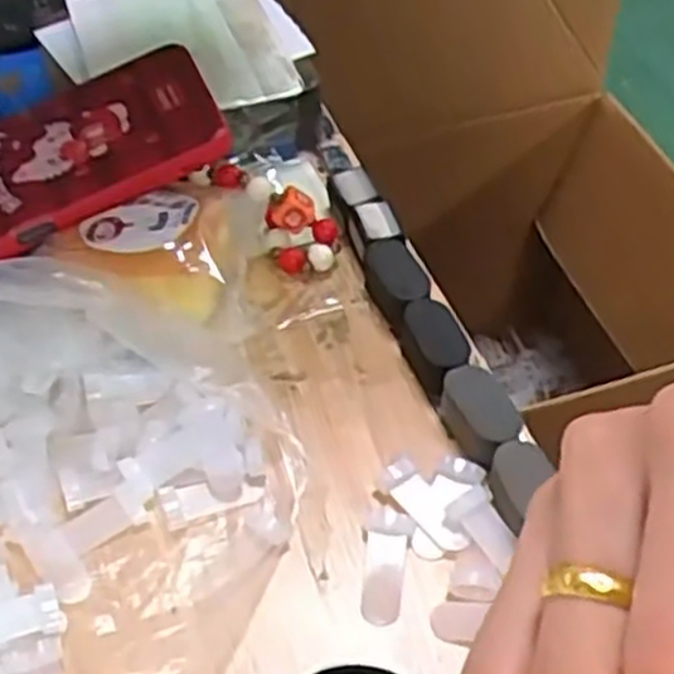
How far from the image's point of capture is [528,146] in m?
1.021

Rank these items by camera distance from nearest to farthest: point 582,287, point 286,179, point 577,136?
point 286,179 < point 582,287 < point 577,136

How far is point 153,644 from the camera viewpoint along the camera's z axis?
29.5 cm

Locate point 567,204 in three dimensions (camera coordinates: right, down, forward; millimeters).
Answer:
(240, -137, 981)

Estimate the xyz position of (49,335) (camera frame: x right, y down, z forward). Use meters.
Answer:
(-0.102, 0.000, 0.328)

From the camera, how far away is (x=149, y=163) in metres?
0.387

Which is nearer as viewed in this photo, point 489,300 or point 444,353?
point 444,353

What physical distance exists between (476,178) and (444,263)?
12.1 centimetres

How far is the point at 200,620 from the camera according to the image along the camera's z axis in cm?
30.4

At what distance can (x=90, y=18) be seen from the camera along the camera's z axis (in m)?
0.485

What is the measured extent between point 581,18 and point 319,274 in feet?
2.176

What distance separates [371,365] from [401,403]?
23 mm

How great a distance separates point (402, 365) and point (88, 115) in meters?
0.178

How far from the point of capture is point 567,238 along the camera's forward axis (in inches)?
38.05

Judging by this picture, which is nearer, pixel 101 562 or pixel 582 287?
pixel 101 562

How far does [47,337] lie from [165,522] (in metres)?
0.078

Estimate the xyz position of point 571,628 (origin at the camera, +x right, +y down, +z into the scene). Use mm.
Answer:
(40, 50, 159)

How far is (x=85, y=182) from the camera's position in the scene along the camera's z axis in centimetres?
38.9

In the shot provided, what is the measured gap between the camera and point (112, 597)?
30.9 centimetres

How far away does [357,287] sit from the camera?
1.332ft

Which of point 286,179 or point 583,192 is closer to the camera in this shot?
point 286,179

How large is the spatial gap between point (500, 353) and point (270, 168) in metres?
0.813

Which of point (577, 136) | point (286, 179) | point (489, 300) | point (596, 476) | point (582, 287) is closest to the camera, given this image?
point (596, 476)
